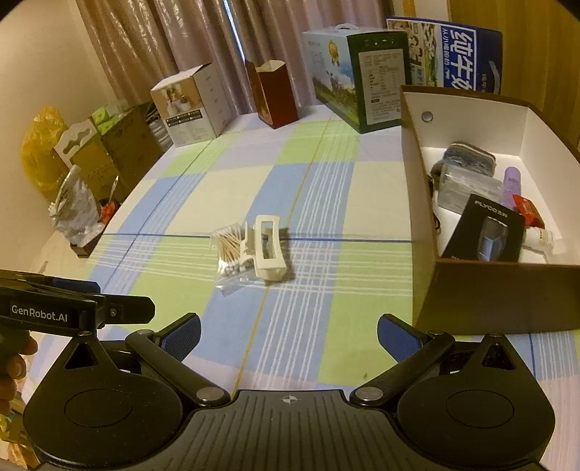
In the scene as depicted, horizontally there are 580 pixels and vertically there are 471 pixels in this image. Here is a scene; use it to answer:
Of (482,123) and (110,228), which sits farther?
(110,228)

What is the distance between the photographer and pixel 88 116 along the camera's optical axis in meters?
1.29

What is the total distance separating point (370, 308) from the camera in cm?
26.3

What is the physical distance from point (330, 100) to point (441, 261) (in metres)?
0.55

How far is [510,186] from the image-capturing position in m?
0.28

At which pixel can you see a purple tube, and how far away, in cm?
(511, 183), 28.1 cm

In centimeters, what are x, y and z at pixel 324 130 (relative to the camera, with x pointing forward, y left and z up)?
(52.3, -7.4, 24.9)

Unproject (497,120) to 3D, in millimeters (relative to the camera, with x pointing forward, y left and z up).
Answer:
(314, -349, 218)

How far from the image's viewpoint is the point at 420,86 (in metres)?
0.33

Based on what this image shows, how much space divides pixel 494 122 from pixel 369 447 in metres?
0.50

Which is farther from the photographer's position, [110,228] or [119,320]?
[110,228]

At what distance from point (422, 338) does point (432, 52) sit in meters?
0.58

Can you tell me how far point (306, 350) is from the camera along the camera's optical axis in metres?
0.25

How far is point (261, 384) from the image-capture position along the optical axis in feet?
0.77

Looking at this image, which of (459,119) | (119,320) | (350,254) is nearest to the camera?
(119,320)

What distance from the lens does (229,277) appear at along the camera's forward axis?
1.083ft

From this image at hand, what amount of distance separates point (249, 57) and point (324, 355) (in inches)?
58.01

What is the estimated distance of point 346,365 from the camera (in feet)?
0.76
